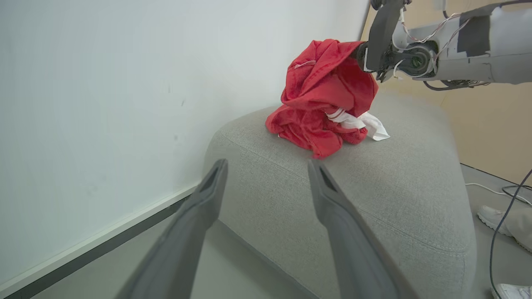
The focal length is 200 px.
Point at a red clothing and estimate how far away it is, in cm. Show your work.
Pixel: (329, 85)
Endpoints: (307, 148), (351, 42)
Apparent size = sqrt((351 - 307)^2 + (148 - 42)^2) = 115 px
Real size ≈ 19.1 cm
Distance from the camera = focal length * real size / apparent size = 200 * 19.1 / 115 = 33.2 cm
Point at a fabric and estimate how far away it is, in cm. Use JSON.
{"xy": [397, 175], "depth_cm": 36.4}
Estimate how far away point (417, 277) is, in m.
0.28
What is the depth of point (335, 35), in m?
1.04
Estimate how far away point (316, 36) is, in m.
0.90
